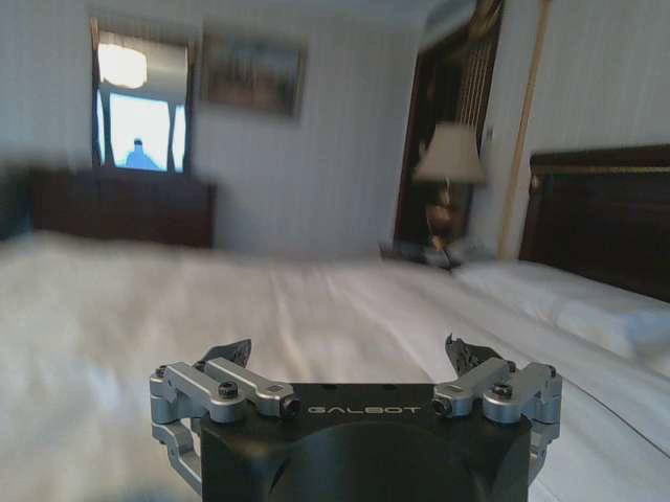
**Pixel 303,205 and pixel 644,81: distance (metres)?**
2.52 metres

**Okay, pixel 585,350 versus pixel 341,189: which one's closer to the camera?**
pixel 585,350

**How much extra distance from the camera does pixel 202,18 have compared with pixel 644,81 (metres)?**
1.58 metres

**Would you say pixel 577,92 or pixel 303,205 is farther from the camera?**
pixel 303,205

